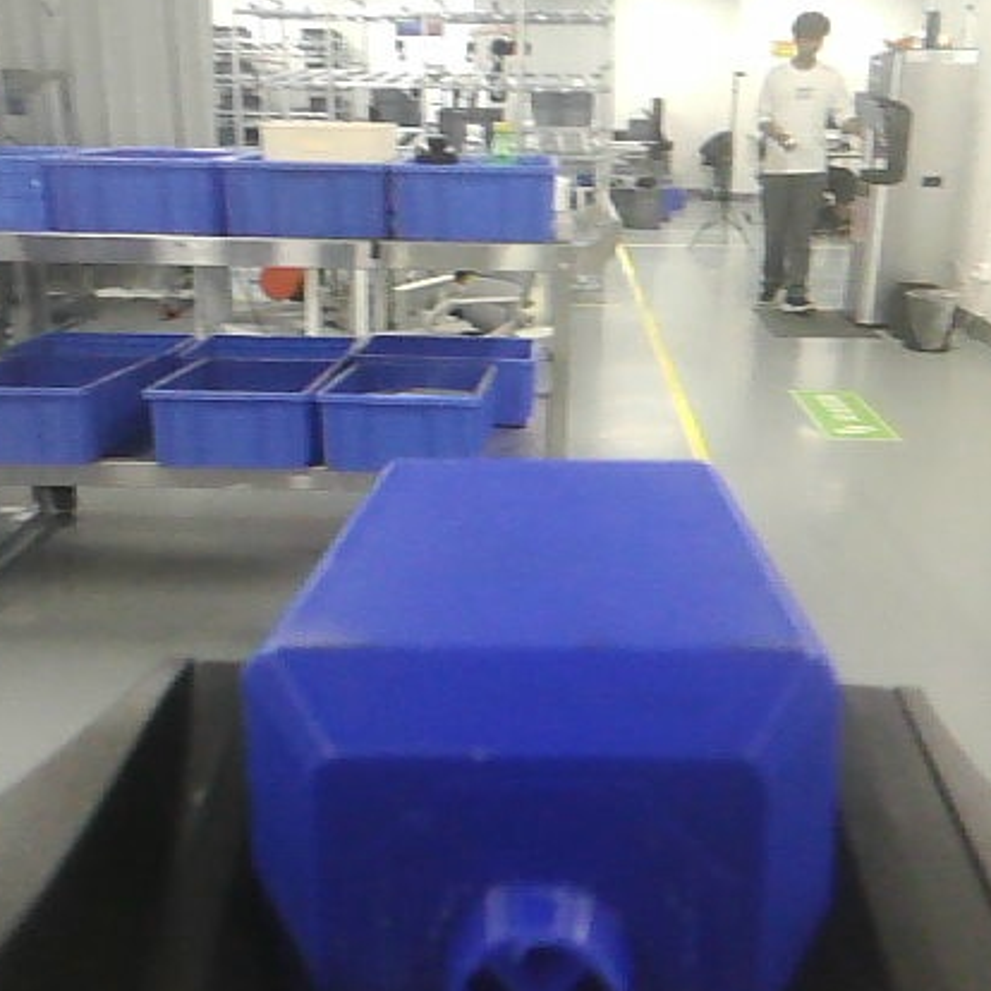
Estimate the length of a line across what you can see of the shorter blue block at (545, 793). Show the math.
True span: about 4.1 cm
Opposite edges: (250, 793), (836, 793)
Span in the image = 836 - 250 = 586 px
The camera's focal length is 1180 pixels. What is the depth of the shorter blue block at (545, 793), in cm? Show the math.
Depth = focal length * true span / span in the image = 1180 * 4.1 / 586 = 8.3 cm
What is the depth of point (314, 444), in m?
2.409
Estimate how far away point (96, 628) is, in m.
2.597
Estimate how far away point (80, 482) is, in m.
2.469
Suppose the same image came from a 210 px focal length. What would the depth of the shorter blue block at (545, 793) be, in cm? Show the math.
Depth = focal length * true span / span in the image = 210 * 4.1 / 586 = 1.5 cm
